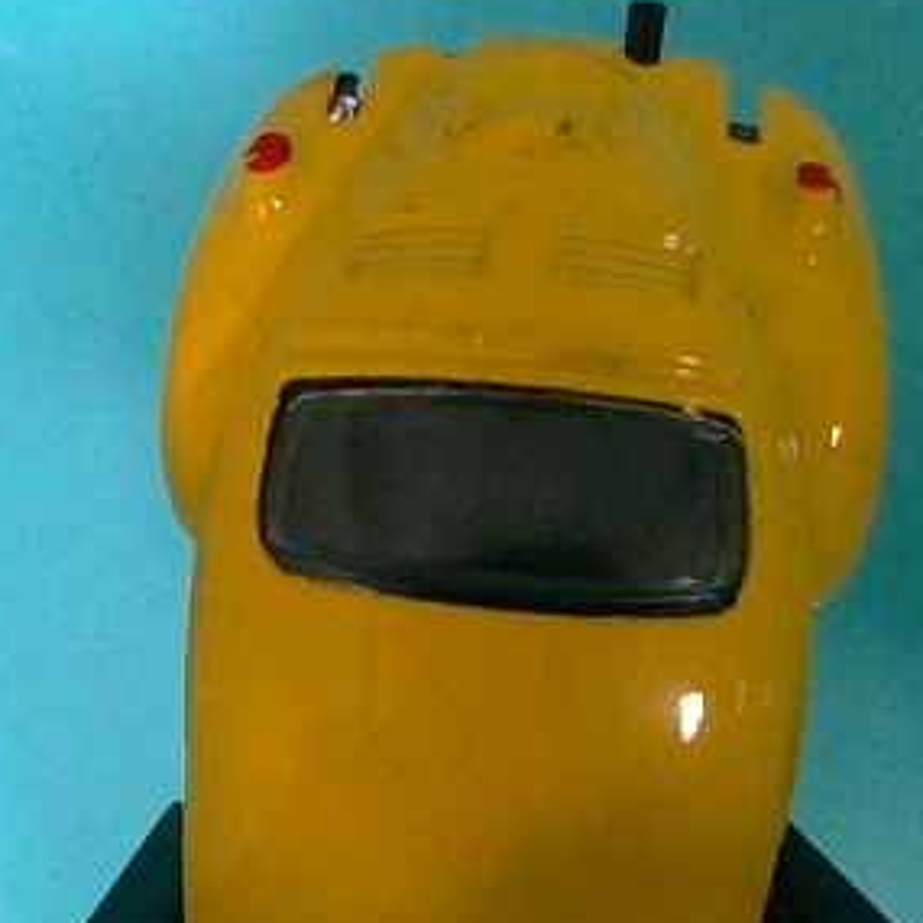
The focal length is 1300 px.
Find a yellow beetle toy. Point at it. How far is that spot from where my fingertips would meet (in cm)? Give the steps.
Where the fingertips would meet: pixel (439, 815), depth ≈ 10.2 cm
Yellow beetle toy: pixel (487, 723), depth ≈ 7.1 cm
Ahead = object depth - fingertip depth = 7.1 - 10.2 = -3.1 cm
Right of the fingertips ≈ 0.0 cm
Down from the fingertips ≈ -1.1 cm
Total distance = √(ahead² + right² + down²) = √((-3.1)² + 0.0² + (-1.1)²) = 3.3 cm
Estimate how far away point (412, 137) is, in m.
0.08
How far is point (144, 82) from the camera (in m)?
0.18
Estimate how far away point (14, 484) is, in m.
0.19
